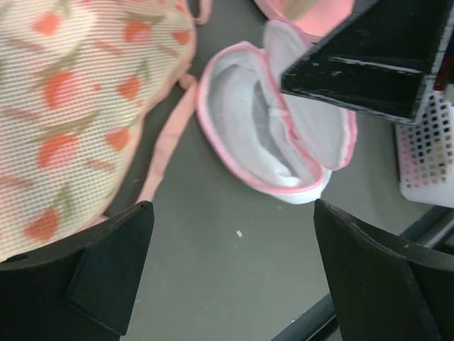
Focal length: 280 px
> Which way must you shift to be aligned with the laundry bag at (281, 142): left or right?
right
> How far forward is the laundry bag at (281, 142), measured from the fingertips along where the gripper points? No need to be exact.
5 inches
